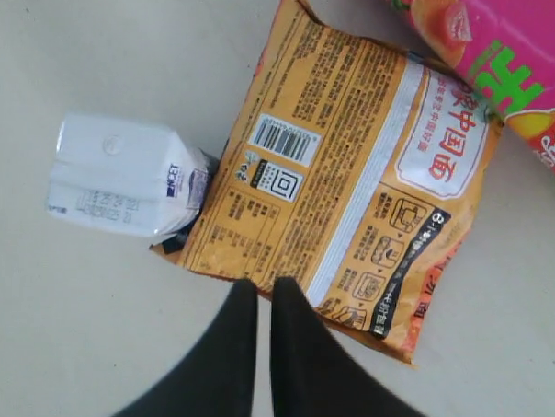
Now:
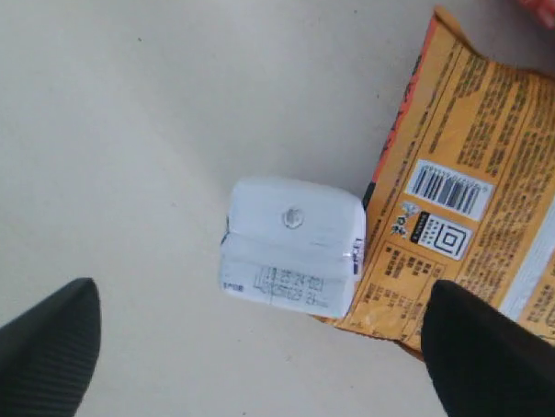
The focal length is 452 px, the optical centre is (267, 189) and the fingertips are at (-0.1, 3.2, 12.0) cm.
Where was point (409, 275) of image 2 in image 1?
[249, 217]
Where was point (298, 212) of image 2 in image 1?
[117, 140]
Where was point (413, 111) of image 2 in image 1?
[263, 72]
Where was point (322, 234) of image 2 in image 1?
[138, 159]
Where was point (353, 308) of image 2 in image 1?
[200, 249]
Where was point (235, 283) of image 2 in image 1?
[59, 205]
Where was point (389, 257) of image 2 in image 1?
[232, 201]
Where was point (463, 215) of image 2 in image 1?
[295, 162]
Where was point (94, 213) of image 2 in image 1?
out of view
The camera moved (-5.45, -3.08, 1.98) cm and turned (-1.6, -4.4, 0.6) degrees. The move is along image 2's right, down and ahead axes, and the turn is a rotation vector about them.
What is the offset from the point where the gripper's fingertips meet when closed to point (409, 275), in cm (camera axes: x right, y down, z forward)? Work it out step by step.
In image 1: (249, 217)
Lens distortion: small
Corrected for the turn = (249, 217) rotated by (1.6, 4.4, -0.6) degrees = (284, 204)
Disparity in x = 284 - 409 = -125 px
Pixels from centre = 284 - 267 = 17 px
Depth = (focal length * move right - pixels from centre * move ahead) / disparity = (452 * (-5.45) - 17 * 1.98) / (-125) = (-2463.4 - 33.66) / (-125) = -2497.06 / (-125) = 20.0 cm
Right of the camera = (x - centre x) * depth / focal length = (409 - 267) * 20.0 / 452 = 6.3 cm
Down from the camera = (y - centre y) * depth / focal length = (275 - 189) * 20.0 / 452 = 3.8 cm
Offset = (right, down, depth) - fingertips = (6.3, 3.8, 20.0) - (-0.1, 3.2, 12.0) = (6.4, 0.6, 8.0) cm
Would closing now pinch that exact spot? no
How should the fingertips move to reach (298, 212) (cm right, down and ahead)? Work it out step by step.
In image 1: (117, 140)
Lens distortion: small
Corrected for the turn = (117, 140) rotated by (1.6, 4.4, -0.6) degrees = (154, 130)
Disparity in x = 154 - 298 = -144 px
Pixels from centre = 154 - 267 = -113 px
Depth = (focal length * move right - pixels from centre * move ahead) / disparity = (452 * (-5.45) - (-113) * 1.98) / (-144) = (-2463.4 - (-223.74)) / (-144) = -2239.66 / (-144) = 15.6 cm
Right of the camera = (x - centre x) * depth / focal length = (298 - 267) * 15.6 / 452 = 1.1 cm
Down from the camera = (y - centre y) * depth / focal length = (212 - 189) * 15.6 / 452 = 0.8 cm
Offset = (right, down, depth) - fingertips = (1.1, 0.8, 15.6) - (-0.1, 3.2, 12.0) = (1.2, -2.4, 3.6) cm
Would closing now pinch that exact spot? no
